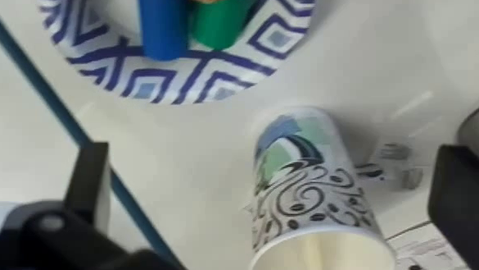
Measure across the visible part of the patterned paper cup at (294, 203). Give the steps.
True size ≈ 7.2 cm
Edges: (250, 204), (368, 202)
Size in the image = sqrt((368 - 250)^2 + (204 - 202)^2) = 118 px
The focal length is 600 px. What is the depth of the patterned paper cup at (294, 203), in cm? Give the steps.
Distance = focal length * true size / size in the image = 600 * 7.2 / 118 = 36.6 cm
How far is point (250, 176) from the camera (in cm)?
48.1
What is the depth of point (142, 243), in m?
0.55
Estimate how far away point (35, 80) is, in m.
0.33
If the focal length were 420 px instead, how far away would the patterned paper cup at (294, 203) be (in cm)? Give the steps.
Distance = focal length * true size / size in the image = 420 * 7.2 / 118 = 25.6 cm
